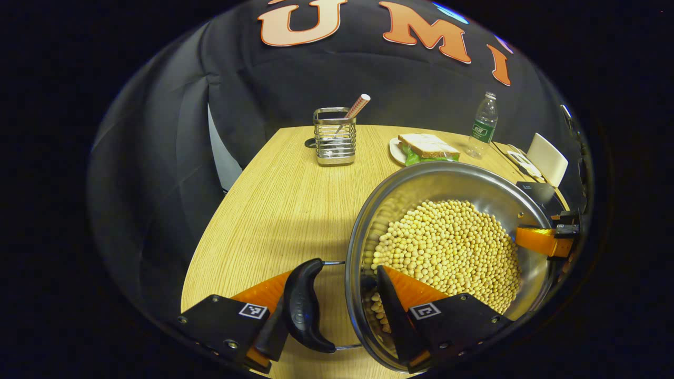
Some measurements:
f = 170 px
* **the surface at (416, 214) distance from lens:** 18.6 centimetres
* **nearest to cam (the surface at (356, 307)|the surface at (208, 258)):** The surface at (356, 307)
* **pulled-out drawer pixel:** Not in view
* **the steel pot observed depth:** 14.9 centimetres
